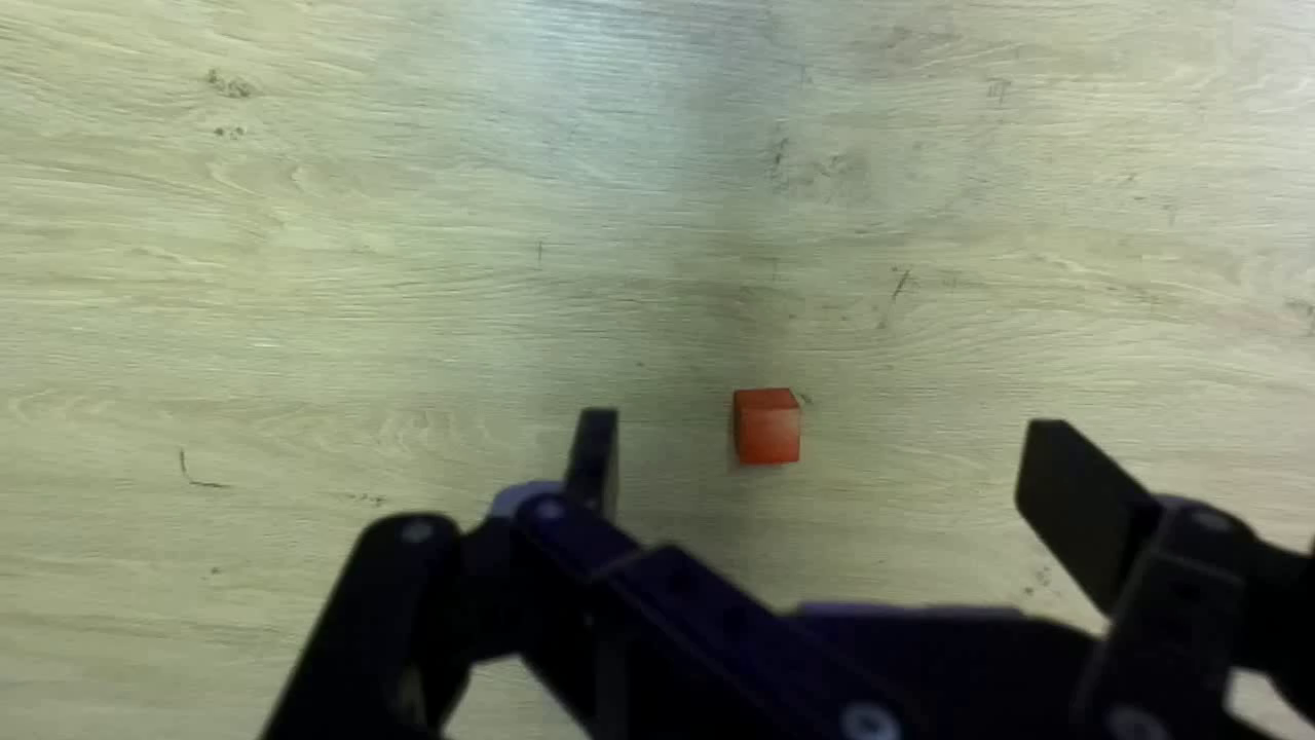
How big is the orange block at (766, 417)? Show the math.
Physical size ≈ 5.1 cm
Edge pixels: (766, 389), (766, 464)
Apparent size = 464 − 389 = 75 px
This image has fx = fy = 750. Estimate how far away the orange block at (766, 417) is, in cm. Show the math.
Depth = focal length × physical size ÷ apparent size = 750 × 5.1 ÷ 75 = 51.0 cm
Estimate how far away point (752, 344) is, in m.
0.518
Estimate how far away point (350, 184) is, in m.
0.470
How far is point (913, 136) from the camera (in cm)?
47.9
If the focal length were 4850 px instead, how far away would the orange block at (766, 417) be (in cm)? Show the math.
Depth = focal length × physical size ÷ apparent size = 4850 × 5.1 ÷ 75 = 329.8 cm
